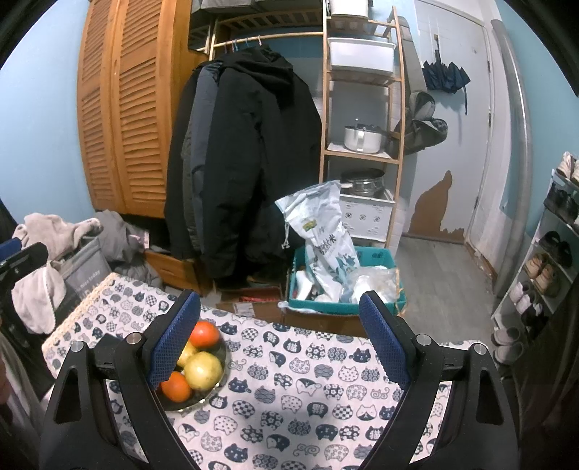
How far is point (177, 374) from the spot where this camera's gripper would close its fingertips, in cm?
35.7

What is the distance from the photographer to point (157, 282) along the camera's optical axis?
100.9 cm

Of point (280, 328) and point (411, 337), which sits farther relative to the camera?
point (280, 328)

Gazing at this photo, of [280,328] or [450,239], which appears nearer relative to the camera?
[280,328]

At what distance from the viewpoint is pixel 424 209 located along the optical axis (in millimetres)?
1449

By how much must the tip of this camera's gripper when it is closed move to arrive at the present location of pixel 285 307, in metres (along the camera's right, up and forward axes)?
(0.015, -0.177, 0.493)

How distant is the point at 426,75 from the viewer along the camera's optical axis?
90.8cm

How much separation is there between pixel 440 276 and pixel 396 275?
964 mm

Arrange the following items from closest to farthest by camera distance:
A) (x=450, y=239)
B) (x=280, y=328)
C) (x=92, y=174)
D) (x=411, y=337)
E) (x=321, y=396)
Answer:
(x=411, y=337), (x=321, y=396), (x=280, y=328), (x=92, y=174), (x=450, y=239)

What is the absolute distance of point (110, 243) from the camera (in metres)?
0.766

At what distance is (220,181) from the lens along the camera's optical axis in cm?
60.5

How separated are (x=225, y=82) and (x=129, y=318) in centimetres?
73.3

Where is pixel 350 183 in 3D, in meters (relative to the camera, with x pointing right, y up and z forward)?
(0.283, 0.201, 0.851)

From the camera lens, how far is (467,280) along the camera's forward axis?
1084 millimetres

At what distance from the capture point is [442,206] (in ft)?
4.557

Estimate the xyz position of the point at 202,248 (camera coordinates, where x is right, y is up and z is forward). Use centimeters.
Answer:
(-26.5, -4.8, 73.0)

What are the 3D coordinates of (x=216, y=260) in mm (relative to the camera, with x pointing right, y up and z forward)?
(-207, -87, 705)

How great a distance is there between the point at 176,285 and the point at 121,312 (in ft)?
1.783

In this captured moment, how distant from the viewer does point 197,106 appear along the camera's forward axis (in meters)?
0.585

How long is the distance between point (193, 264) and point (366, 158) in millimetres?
826

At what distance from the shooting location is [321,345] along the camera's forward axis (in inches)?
17.07

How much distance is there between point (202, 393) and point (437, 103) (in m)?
1.864

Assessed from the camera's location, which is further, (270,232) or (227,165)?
(270,232)

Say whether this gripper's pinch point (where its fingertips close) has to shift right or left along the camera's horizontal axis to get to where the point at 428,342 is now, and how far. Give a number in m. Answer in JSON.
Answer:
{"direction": "right", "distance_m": 0.057}

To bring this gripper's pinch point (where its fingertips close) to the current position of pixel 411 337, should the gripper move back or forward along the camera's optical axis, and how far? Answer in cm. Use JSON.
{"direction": "back", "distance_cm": 5.8}

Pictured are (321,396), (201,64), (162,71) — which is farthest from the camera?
(201,64)

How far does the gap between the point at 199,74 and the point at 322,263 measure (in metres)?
0.730
